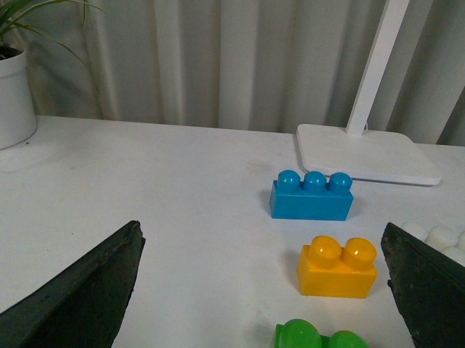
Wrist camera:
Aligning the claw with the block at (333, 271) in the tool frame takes 79 mm right and 133 mm down.
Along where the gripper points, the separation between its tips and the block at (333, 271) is 101 mm.
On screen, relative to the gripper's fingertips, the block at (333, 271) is lower.
